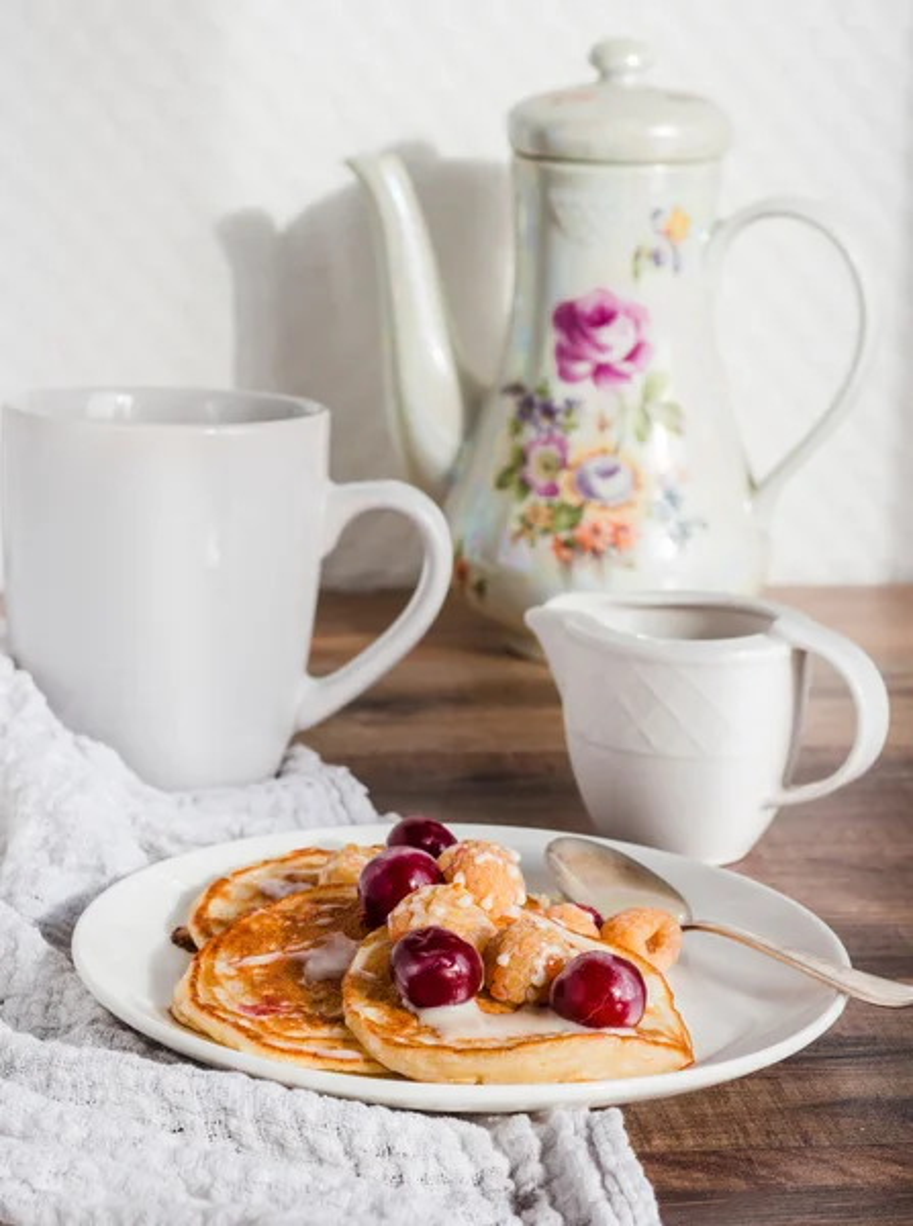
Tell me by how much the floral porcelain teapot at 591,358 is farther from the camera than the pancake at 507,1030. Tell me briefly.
by 0.338 m
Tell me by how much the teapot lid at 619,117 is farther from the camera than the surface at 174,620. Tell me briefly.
by 0.132 m
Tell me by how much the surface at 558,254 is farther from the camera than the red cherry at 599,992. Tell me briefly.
by 0.342 m
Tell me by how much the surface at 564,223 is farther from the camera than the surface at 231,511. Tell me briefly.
by 0.158 m
